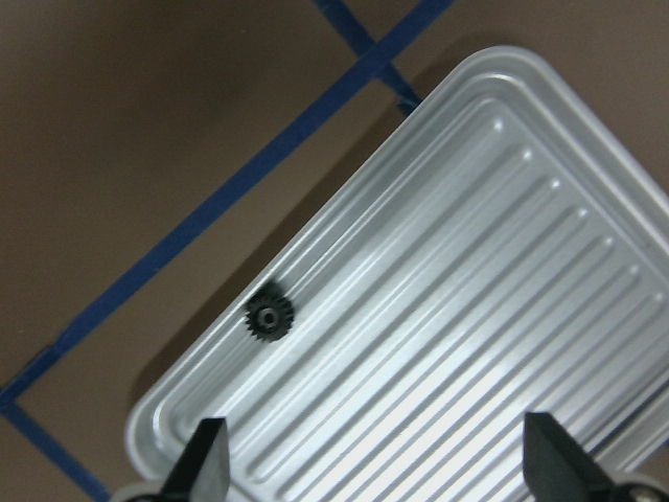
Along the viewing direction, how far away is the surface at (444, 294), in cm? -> 23.4cm
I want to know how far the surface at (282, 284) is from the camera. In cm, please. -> 23.0cm
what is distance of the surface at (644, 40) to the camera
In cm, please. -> 21.8cm
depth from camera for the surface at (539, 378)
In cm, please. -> 24.2cm
